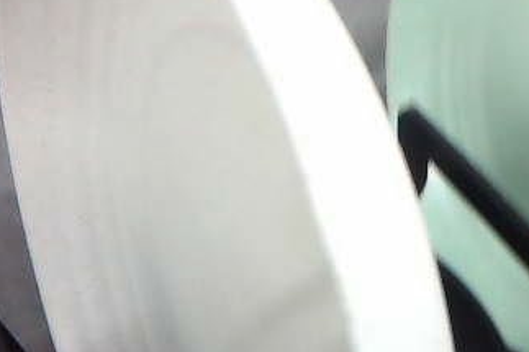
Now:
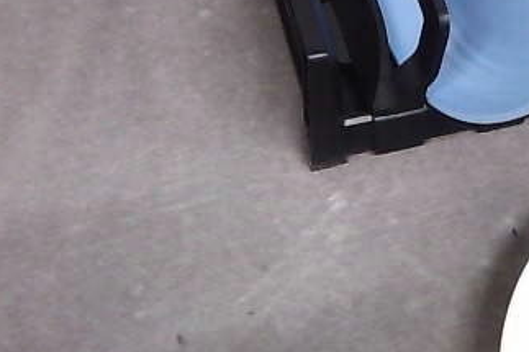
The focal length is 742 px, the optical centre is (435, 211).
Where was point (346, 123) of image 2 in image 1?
out of view
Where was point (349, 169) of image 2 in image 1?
out of view
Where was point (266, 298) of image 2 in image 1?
out of view
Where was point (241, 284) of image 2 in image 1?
out of view
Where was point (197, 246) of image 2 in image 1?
out of view
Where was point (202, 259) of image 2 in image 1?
out of view
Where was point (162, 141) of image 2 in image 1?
out of view
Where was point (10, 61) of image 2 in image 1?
out of view
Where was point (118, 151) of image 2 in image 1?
out of view
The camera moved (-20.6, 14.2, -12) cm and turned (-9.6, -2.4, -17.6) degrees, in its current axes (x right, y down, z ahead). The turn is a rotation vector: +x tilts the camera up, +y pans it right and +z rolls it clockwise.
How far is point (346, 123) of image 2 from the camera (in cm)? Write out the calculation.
Match in image 1: out of view, so can't triangulate
Depth by eye ≈ 32.3 cm
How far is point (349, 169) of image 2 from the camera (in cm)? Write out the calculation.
Match in image 1: out of view, so can't triangulate
Depth by eye ≈ 33.7 cm
